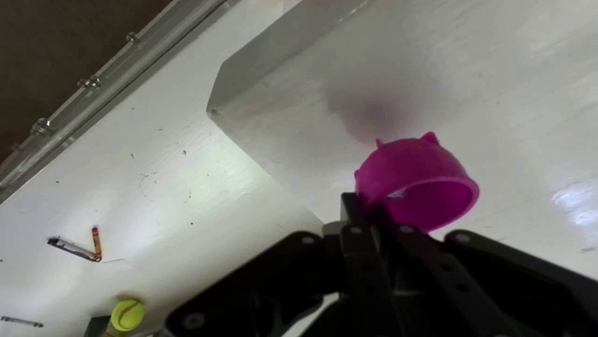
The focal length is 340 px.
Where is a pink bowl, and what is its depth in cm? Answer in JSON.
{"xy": [413, 161], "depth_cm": 15.0}
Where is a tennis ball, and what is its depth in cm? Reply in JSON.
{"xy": [127, 315], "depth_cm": 73.8}
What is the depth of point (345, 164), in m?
0.210
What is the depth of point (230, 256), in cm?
63.8
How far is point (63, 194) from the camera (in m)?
0.523
